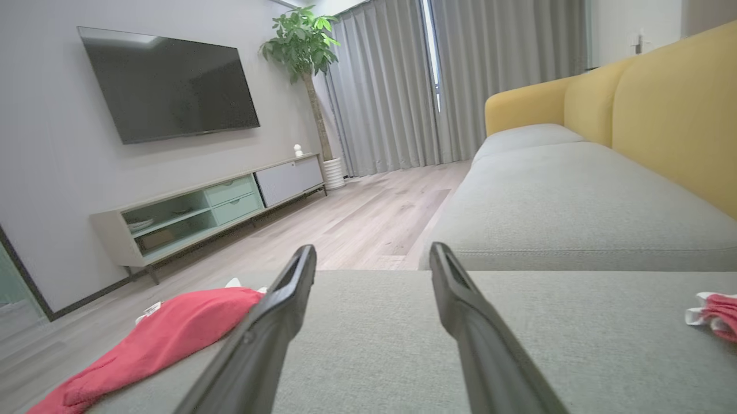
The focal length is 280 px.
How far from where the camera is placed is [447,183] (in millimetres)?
2570

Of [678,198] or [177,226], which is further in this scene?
[177,226]

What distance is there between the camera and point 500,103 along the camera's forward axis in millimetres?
2430

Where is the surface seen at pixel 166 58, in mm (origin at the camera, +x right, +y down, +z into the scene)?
(-1497, -1271, 2033)

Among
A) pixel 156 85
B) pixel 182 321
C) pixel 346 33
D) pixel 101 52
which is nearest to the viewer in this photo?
pixel 182 321

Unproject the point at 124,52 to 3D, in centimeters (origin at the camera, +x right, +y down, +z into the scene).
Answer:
(-162.2, -118.3, 179.6)

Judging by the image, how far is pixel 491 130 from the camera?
2.57 m

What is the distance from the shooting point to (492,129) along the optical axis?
100.43 inches

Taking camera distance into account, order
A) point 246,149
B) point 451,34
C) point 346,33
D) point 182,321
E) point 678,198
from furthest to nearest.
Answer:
point 346,33, point 451,34, point 246,149, point 678,198, point 182,321

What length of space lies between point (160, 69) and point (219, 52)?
61.1 cm

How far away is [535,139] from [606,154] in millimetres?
701

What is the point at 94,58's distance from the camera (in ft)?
5.44

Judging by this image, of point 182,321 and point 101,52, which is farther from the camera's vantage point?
point 101,52

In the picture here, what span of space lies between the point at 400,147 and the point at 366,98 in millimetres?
782

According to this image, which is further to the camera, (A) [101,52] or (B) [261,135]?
(B) [261,135]

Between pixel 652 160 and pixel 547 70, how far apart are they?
8.727 ft

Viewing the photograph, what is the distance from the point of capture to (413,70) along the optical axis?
338.3 cm

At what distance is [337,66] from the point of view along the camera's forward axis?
12.270 ft

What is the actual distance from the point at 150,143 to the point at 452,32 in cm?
313.2

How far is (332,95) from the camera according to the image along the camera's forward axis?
3905 mm

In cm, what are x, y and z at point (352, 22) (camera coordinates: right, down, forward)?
(-20.8, -258.7, 347.3)

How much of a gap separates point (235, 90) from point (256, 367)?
304.3cm

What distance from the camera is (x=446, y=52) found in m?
3.18
